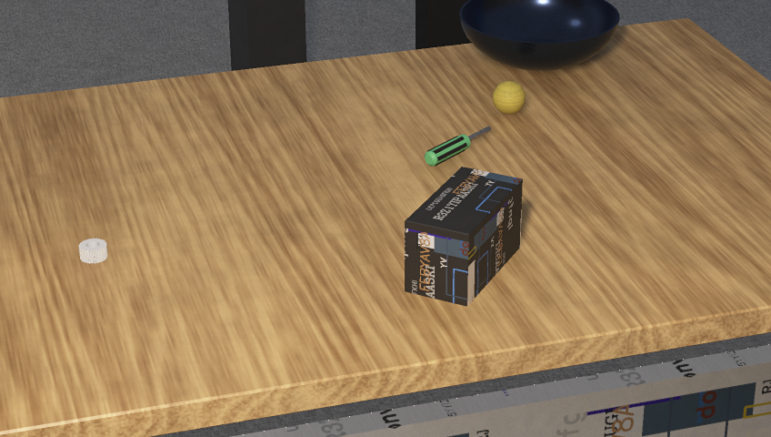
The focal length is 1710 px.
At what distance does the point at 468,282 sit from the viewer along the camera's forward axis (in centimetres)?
156.2

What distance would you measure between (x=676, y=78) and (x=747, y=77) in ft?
0.28

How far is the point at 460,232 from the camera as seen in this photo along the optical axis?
1.54 meters

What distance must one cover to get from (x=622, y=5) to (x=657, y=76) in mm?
2811

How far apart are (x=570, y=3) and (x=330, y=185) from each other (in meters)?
0.52

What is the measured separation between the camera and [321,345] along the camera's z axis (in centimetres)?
151.3

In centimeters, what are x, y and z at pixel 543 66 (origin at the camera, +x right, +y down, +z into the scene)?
(18.8, -18.0, 203.8)

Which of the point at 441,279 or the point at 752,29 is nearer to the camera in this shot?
the point at 441,279

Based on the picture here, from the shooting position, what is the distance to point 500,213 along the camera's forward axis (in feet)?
5.25

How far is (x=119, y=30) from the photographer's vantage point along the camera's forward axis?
466.3 cm

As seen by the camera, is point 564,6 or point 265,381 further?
point 564,6

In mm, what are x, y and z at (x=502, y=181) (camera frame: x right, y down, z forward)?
(111, -35, 1633)

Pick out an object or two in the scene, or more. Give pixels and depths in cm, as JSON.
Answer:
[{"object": "ball", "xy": [508, 97], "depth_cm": 193.7}, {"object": "bowl", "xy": [539, 29], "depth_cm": 216.6}]

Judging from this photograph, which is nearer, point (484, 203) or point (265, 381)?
point (265, 381)

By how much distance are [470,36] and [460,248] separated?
569 mm

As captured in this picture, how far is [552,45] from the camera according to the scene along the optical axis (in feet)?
6.57

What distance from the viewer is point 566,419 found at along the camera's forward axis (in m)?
1.12

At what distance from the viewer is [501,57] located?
80.35 inches
